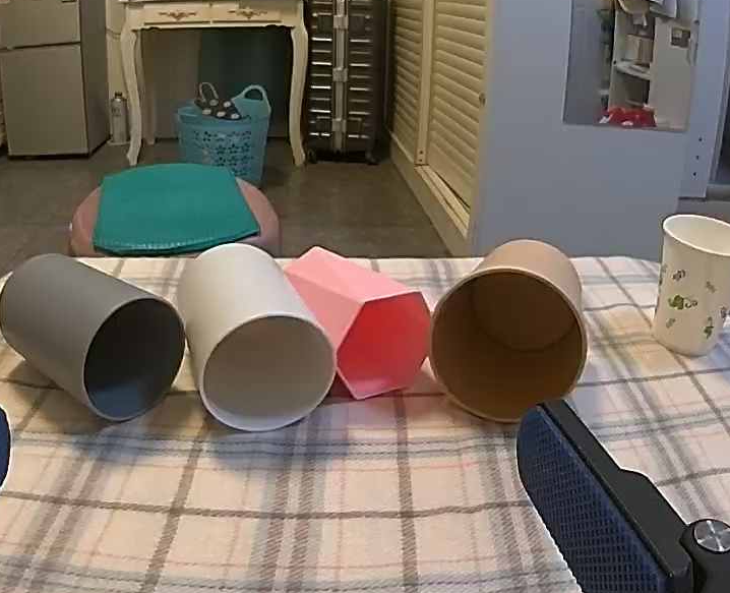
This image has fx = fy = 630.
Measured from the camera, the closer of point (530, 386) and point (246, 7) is point (530, 386).
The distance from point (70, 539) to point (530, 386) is twenty-six centimetres.
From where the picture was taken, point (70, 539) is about twenty-four centimetres away.
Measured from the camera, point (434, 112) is two hundred three centimetres away.
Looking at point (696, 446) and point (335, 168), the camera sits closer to point (696, 446).
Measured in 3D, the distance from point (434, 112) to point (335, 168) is sixty-two centimetres.
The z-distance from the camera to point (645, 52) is one hundred forty centimetres.
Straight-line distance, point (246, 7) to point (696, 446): two hundred thirty-seven centimetres.
